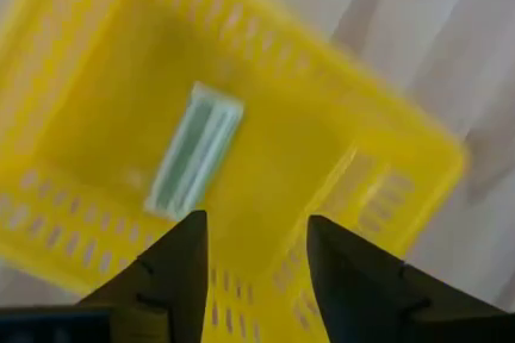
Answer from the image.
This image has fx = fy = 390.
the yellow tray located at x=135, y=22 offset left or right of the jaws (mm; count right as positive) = -48
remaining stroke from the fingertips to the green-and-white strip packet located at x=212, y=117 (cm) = 7.2
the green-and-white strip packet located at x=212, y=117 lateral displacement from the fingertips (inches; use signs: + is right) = -0.7
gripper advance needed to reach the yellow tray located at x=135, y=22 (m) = 0.072
